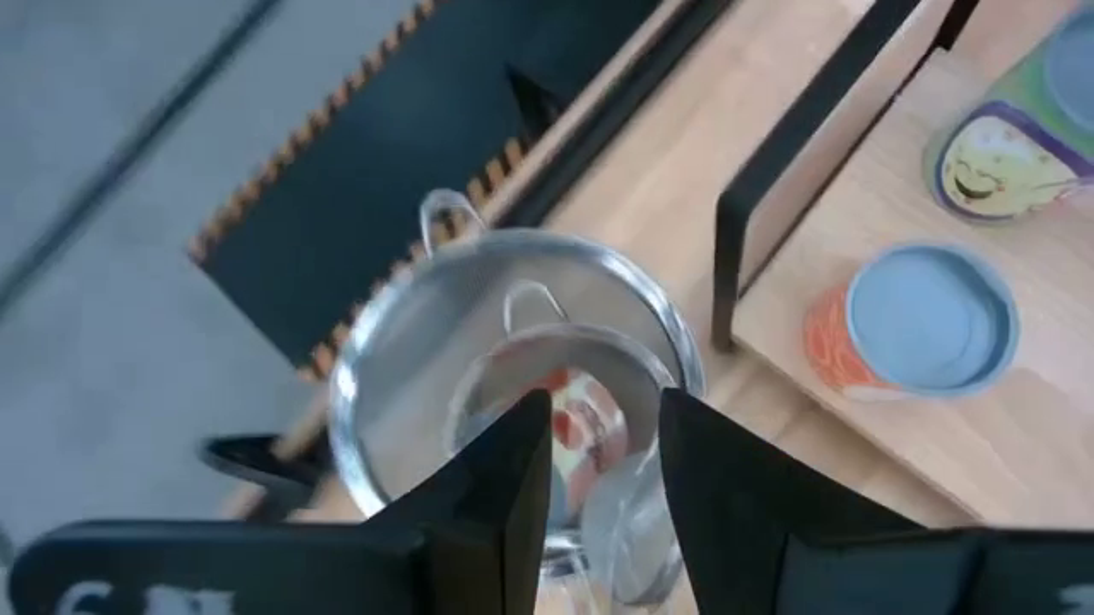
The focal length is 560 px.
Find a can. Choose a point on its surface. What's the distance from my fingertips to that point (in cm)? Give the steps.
Where the fingertips would meet: pixel (603, 410), depth: about 11.0 cm
Can: pixel (913, 325), depth: about 22.1 cm
Ahead = object depth - fingertip depth = 22.1 - 11.0 = 11.1 cm
Right of the fingertips: about 13.5 cm
Down from the fingertips: about -1.4 cm
Total distance = sqrt(ahead^2 + right^2 + down^2) = sqrt(11.1^2 + 13.5^2 + (-1.4)^2) = 17.5 cm
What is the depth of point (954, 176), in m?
0.262
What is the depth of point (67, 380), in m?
1.221
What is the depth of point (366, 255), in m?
1.148
